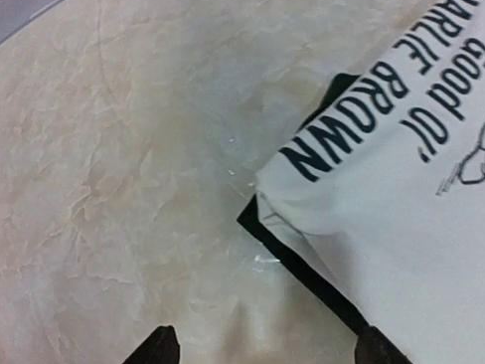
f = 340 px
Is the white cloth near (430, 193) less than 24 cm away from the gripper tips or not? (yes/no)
Yes
